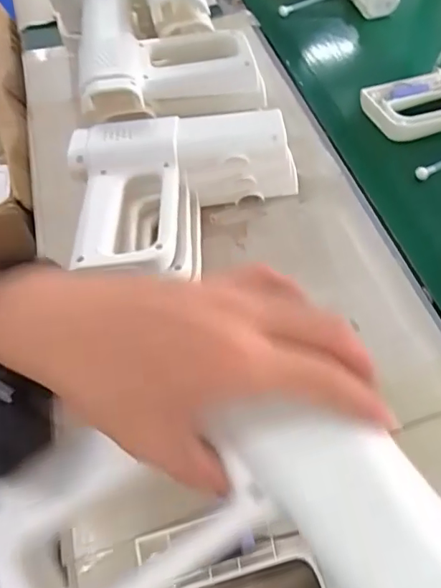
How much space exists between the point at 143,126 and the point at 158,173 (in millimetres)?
51

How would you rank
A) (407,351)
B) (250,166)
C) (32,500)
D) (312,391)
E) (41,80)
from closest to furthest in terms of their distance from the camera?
(312,391) < (32,500) < (407,351) < (250,166) < (41,80)

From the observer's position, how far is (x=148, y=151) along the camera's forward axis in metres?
0.450

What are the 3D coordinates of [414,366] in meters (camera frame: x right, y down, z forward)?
(0.167, 0.061, 0.414)

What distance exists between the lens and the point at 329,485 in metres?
0.230

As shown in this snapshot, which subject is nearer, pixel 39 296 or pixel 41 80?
pixel 39 296

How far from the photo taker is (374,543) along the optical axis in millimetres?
222

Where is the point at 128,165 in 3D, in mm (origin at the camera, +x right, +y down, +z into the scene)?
(-85, -122, 454)

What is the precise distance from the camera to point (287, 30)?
793 millimetres

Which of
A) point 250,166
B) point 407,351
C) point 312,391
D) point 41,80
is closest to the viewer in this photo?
point 312,391

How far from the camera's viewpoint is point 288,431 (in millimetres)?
230

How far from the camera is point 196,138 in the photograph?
1.496 ft

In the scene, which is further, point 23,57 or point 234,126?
point 23,57

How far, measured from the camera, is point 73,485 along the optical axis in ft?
0.853

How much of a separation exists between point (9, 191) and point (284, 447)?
1.401ft

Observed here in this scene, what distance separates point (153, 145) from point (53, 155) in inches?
9.27

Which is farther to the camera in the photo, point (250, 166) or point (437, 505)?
point (250, 166)

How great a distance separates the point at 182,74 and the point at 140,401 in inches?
15.00

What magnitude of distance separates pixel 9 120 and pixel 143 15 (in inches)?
8.58

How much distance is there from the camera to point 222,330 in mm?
205

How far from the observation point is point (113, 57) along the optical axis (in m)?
0.499

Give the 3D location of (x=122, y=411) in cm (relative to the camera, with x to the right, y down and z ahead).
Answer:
(-4.0, 4.7, 21.5)

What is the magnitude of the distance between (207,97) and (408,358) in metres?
0.322
